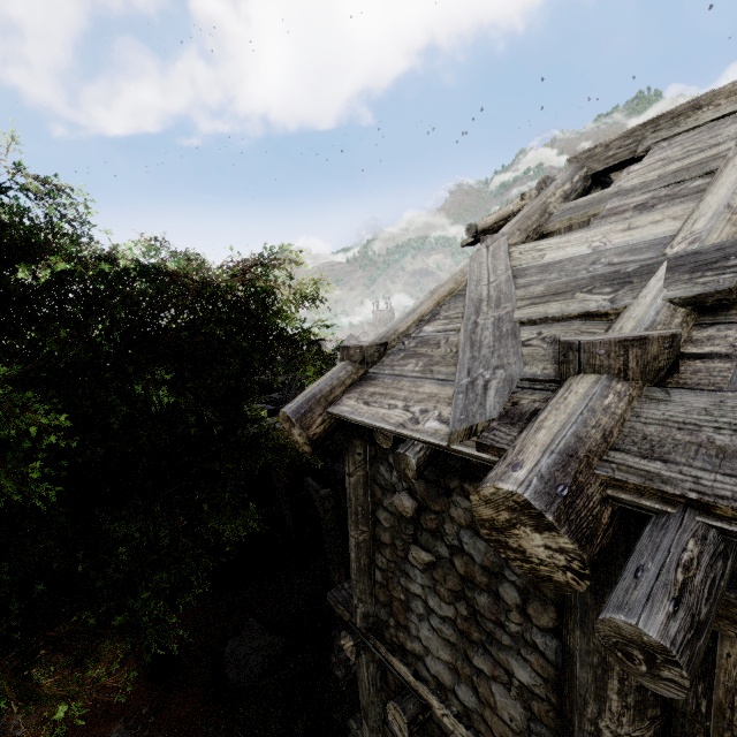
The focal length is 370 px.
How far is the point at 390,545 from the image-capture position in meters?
3.92

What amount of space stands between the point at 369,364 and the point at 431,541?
180 cm

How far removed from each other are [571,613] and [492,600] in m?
0.80

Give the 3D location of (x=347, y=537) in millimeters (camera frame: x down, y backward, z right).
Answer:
(7511, -16406, -948)

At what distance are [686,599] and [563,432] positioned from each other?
67 cm

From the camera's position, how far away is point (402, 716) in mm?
3459

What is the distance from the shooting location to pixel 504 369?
2455 mm

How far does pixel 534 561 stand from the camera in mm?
1633

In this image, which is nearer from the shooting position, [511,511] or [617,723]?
[511,511]

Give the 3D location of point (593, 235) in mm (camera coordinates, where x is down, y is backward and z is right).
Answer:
(-1315, -3645, 2227)

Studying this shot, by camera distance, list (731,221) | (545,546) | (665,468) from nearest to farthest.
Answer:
(665,468) < (545,546) < (731,221)

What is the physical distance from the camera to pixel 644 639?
1.10m

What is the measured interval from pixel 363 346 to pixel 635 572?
2.91 metres

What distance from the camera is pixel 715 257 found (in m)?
2.13

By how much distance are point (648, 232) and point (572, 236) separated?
86 centimetres

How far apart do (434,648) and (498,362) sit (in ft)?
9.42

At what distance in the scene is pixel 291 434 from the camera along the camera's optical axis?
12.6ft

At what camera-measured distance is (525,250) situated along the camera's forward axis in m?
4.29

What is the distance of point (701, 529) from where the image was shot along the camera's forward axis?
1225 mm

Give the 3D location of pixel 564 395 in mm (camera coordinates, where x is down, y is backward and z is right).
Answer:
(134, -1823, 971)

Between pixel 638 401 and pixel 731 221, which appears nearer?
pixel 638 401

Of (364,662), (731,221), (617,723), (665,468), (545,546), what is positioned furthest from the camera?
(364,662)
